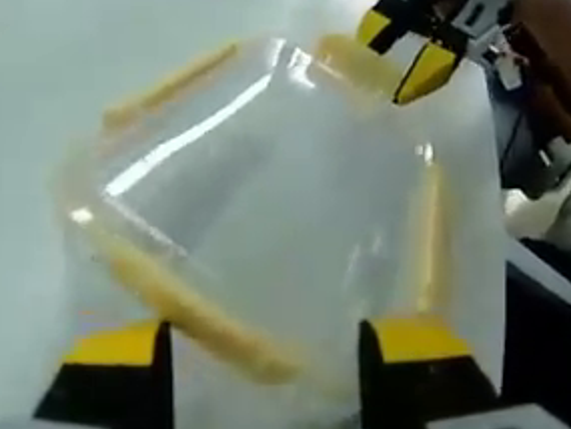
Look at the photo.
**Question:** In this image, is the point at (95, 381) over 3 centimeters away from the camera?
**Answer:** Yes

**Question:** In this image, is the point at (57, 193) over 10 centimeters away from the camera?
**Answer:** Yes

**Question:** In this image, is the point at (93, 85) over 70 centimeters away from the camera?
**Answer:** No

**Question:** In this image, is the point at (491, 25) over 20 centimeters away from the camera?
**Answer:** Yes

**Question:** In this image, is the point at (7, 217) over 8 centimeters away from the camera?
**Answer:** Yes

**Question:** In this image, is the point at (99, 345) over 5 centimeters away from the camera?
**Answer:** Yes

